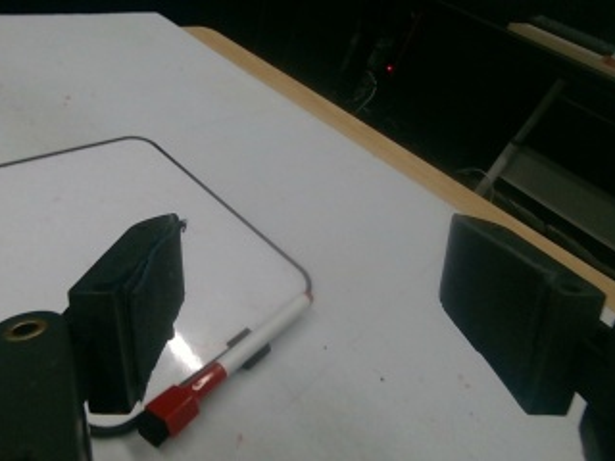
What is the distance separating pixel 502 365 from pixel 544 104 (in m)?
1.621

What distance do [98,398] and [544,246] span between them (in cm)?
47.1

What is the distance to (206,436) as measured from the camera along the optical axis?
18.9 centimetres

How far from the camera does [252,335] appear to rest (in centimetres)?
22.6

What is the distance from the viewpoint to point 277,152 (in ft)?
1.308

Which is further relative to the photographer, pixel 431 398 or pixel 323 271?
pixel 323 271

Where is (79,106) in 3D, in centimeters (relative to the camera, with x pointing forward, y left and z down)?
(35.4, 20.1, -10.9)

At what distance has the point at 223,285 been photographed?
9.98 inches

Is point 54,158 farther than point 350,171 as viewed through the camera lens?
No

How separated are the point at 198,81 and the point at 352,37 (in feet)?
4.972

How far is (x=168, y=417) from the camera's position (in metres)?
0.174

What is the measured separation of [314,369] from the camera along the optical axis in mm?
235

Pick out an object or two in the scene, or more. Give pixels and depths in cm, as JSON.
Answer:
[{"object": "board", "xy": [68, 214], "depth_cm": 25.5}, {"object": "marker", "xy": [241, 358], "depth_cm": 21.4}]

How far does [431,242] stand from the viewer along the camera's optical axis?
36.5 centimetres

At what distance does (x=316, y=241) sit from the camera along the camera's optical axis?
0.319 m

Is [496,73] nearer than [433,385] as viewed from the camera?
No

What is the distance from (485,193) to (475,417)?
1.553 m

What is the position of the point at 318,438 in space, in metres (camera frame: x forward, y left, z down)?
(0.206, -0.005, 0.103)
